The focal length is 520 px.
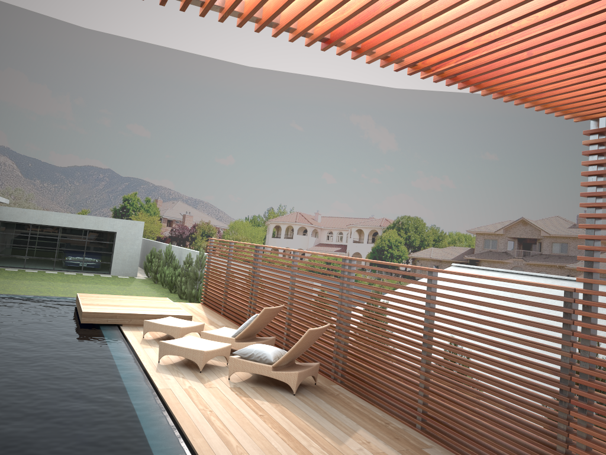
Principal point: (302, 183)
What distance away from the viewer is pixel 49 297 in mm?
12189

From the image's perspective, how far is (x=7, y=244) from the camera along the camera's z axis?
24062 mm

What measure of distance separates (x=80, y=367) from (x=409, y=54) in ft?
19.3

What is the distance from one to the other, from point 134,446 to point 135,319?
5.52m

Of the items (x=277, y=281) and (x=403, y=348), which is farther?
(x=277, y=281)

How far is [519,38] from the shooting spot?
112 inches

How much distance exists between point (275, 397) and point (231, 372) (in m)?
0.84

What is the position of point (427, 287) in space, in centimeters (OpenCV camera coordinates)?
(139, 115, 583)

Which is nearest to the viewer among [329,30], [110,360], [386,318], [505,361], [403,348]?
[329,30]

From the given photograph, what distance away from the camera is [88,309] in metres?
9.65

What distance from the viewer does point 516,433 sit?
447cm

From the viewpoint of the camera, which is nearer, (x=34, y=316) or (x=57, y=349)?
(x=57, y=349)

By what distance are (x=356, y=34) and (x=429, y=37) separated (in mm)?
425

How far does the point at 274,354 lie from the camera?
684cm

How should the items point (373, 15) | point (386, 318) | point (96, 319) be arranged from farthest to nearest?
point (96, 319)
point (386, 318)
point (373, 15)

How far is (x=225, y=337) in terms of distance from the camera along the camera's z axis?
8.22 meters

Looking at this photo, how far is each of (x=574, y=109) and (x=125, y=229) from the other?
982 inches

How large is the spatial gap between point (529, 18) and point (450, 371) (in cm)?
396

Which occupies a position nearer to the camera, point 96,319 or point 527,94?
point 527,94

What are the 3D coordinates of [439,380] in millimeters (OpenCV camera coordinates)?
(1410, 2035, 5405)

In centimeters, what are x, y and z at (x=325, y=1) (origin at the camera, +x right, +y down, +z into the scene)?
(12, -97, 278)

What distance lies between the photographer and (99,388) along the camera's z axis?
5948 millimetres

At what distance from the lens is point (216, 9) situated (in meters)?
2.94
